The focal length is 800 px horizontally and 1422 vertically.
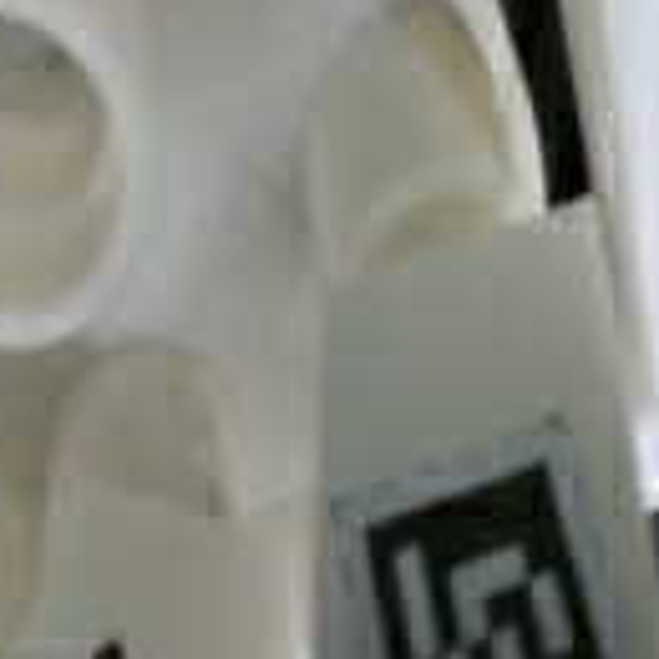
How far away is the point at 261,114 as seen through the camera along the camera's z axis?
123mm

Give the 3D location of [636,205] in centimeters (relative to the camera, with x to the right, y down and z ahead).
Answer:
(4.4, -1.0, 11.2)

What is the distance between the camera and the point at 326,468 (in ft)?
0.25

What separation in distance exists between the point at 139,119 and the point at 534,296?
0.05 m

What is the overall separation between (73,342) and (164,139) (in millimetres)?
28

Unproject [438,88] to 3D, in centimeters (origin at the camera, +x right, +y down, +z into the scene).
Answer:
(1.6, -2.0, 11.5)

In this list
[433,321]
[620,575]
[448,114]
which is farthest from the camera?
[448,114]

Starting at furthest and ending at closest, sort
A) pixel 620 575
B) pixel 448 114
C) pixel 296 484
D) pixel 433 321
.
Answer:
1. pixel 296 484
2. pixel 448 114
3. pixel 433 321
4. pixel 620 575

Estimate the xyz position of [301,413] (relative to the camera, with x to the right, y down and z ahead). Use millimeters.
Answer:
(-5, 9, 155)

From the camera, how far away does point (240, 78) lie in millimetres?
120

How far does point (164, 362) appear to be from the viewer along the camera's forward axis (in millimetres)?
140

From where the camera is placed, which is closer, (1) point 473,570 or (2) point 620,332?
(1) point 473,570

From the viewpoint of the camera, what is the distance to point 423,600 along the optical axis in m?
0.07

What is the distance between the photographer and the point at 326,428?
3.07 inches

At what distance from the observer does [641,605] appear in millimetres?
67

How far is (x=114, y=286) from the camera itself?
4.22 inches

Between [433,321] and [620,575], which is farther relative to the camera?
[433,321]

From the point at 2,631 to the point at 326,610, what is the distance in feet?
0.28

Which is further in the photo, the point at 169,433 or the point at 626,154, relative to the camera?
the point at 169,433

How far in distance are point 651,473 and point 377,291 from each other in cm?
8.3

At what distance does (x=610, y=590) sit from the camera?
68mm
